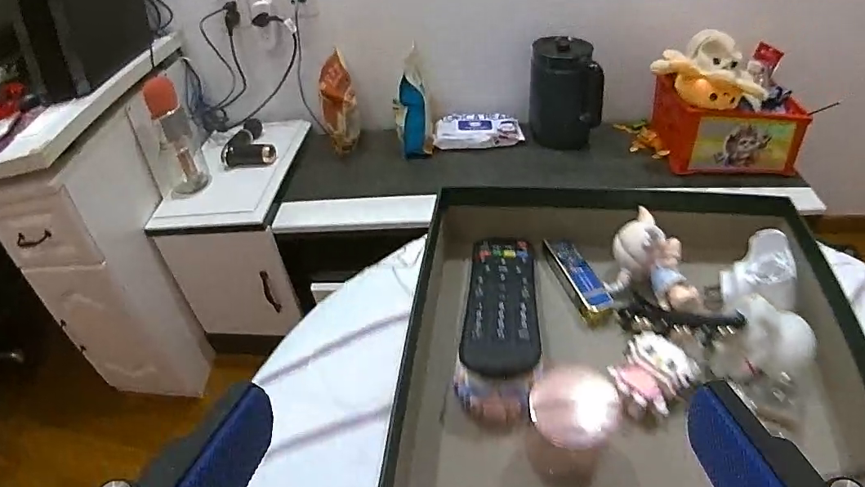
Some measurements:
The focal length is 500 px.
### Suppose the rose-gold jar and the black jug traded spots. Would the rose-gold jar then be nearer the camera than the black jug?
No

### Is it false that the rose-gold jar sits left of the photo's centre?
Yes

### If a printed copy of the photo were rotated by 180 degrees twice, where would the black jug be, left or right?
Right

